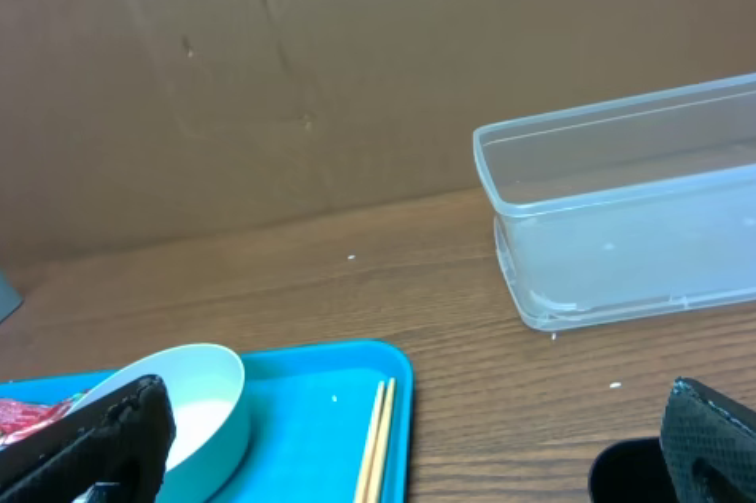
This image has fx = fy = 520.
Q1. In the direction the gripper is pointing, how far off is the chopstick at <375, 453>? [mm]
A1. 145

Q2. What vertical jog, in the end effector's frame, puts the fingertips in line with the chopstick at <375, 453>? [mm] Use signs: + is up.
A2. -181

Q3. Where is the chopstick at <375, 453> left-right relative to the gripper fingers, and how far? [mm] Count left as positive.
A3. 24

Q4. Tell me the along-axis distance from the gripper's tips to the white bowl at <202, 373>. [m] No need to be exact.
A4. 0.21

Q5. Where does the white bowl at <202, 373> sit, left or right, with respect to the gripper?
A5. left

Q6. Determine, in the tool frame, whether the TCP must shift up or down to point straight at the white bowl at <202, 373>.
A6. down

